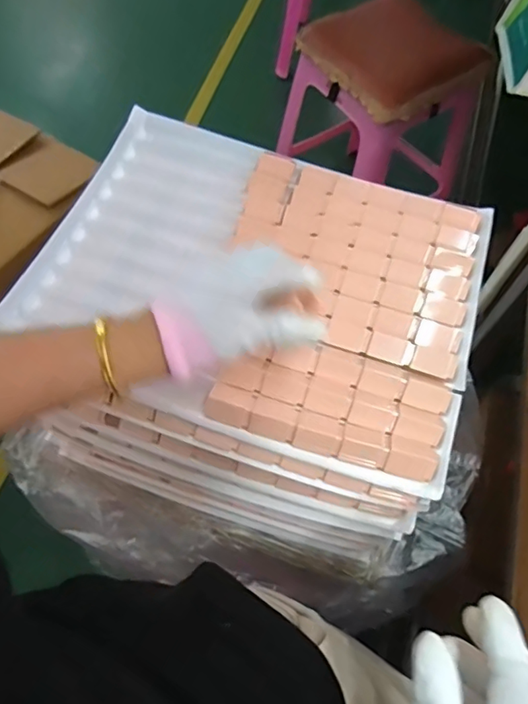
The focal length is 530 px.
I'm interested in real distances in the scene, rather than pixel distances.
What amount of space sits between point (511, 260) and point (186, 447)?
1.731 ft

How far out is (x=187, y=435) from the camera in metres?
0.44

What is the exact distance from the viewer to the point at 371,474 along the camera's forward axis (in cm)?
41.6

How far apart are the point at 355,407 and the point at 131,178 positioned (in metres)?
0.34

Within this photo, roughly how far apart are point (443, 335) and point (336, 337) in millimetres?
96

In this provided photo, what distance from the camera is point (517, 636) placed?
28.0 cm

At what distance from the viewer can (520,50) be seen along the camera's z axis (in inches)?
21.02

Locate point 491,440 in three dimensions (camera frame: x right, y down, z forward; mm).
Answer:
(365, 142, 857)

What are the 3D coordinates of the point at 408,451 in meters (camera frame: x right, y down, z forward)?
(0.111, 0.077, 0.410)

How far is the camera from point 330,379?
1.444 feet

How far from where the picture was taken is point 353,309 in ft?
1.55

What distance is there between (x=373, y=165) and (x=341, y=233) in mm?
606

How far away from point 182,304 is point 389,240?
9.57 inches

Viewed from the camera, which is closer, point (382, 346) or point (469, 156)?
point (382, 346)

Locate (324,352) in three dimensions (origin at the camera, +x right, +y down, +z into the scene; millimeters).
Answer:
(50, 0, 445)

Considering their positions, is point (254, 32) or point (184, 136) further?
point (254, 32)

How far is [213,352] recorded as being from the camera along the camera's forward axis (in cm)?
35.3

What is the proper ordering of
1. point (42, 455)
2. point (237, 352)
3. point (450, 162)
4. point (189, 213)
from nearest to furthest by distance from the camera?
1. point (237, 352)
2. point (189, 213)
3. point (42, 455)
4. point (450, 162)

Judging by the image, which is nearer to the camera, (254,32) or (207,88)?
(207,88)

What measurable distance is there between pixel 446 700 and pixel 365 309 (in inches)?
11.77

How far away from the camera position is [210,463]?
0.48m

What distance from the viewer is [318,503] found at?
47.9 cm

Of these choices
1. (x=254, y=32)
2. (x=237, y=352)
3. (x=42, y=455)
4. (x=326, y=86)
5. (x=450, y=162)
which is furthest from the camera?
(x=254, y=32)
